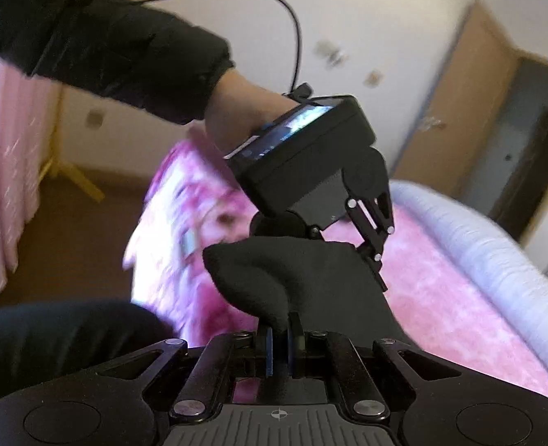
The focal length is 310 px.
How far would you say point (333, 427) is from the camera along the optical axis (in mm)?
47

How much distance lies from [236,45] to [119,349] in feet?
4.376

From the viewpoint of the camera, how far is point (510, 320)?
588mm

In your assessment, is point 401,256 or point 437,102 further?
point 437,102

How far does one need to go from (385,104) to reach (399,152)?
35.8 cm

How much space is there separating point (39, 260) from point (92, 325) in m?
0.887

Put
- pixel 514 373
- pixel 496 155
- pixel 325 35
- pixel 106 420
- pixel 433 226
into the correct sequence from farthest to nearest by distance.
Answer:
1. pixel 496 155
2. pixel 325 35
3. pixel 433 226
4. pixel 514 373
5. pixel 106 420

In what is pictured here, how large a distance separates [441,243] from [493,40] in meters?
1.832

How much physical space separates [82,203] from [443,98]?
2132mm

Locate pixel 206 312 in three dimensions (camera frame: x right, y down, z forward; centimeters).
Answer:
(-6.6, 8.6, 28.3)

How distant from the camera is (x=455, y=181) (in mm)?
2024

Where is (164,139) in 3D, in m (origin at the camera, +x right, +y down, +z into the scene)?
(-0.521, -0.405, 1.356)

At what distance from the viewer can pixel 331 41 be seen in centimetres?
134.7

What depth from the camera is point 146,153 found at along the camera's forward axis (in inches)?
53.97

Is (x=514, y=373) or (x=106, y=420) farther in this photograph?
(x=514, y=373)

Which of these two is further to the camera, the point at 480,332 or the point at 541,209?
the point at 541,209

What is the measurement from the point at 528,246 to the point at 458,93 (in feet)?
3.680

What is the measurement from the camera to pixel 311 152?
0.190m

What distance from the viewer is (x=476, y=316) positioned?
0.534m

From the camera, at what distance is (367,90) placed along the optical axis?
1.556 meters

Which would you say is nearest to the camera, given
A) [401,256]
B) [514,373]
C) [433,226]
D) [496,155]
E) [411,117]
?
[514,373]

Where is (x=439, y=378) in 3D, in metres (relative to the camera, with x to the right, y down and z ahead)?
(0.042, 0.039, 0.062)

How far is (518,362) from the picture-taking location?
42.4cm
